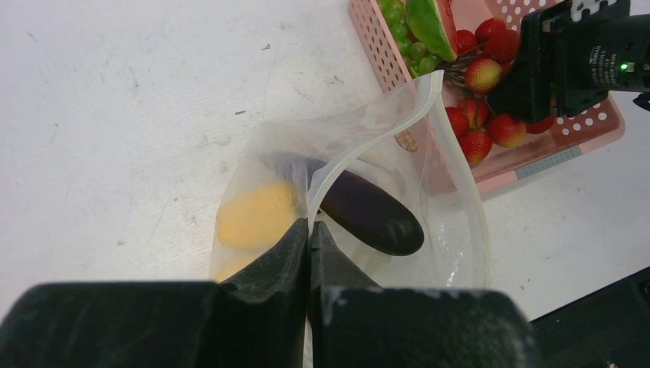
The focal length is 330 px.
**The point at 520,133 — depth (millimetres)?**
~353 mm.

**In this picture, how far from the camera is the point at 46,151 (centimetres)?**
~36.2 cm.

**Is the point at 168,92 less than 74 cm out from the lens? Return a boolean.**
True

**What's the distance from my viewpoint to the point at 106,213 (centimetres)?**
~35.7 cm.

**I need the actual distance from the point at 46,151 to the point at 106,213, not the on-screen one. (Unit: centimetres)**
~9.8 cm.

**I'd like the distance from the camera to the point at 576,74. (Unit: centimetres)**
~28.2 cm.

